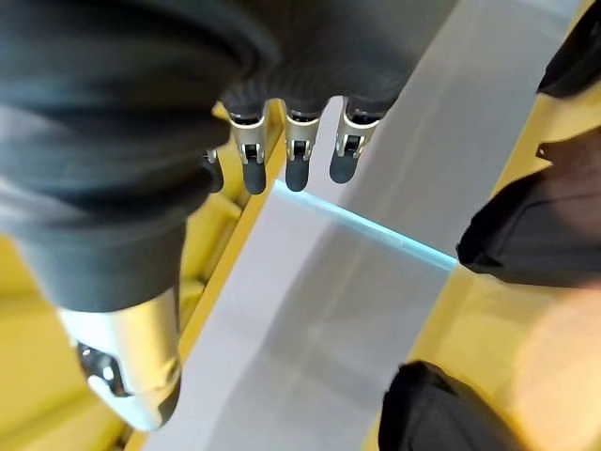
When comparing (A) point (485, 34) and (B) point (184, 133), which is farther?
(A) point (485, 34)

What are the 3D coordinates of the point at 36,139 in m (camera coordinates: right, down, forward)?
(-0.042, -0.017, 0.049)

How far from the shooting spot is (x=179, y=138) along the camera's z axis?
2.36 inches

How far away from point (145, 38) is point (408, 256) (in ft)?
2.466

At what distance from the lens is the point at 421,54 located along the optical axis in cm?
8.2

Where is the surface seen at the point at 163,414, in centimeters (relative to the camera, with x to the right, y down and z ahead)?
(-3.6, 5.2, 8.8)

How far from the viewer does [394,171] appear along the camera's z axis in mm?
743

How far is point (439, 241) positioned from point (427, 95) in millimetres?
366

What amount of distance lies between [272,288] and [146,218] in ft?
2.344

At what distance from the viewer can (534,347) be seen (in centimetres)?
25.7

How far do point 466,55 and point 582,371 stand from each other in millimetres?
799

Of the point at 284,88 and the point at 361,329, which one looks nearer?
the point at 284,88

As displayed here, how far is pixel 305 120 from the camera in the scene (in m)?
0.148

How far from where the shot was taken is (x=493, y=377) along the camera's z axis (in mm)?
272

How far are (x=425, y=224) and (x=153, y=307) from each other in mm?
754

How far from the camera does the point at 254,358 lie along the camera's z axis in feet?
2.492

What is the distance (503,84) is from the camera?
0.724 m

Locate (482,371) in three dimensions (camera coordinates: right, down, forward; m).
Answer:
(0.188, 0.127, 0.285)

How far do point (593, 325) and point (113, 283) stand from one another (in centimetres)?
32.5

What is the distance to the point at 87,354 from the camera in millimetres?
74
